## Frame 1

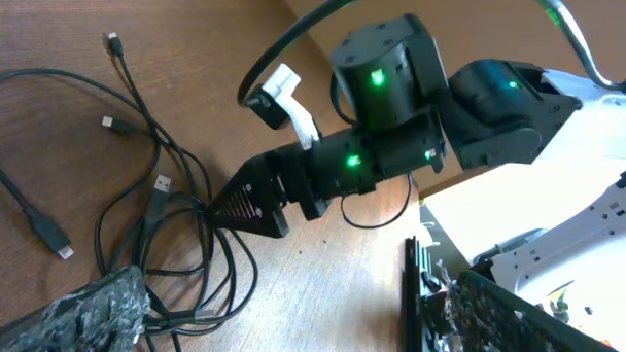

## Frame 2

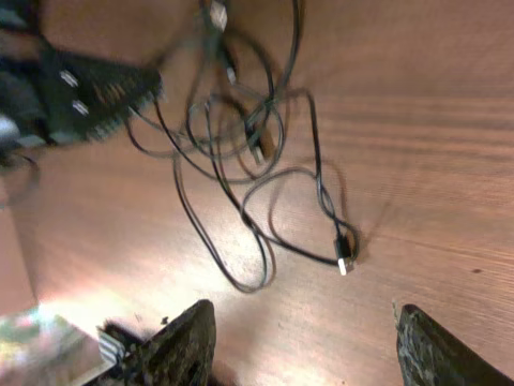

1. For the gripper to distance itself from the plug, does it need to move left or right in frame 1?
right
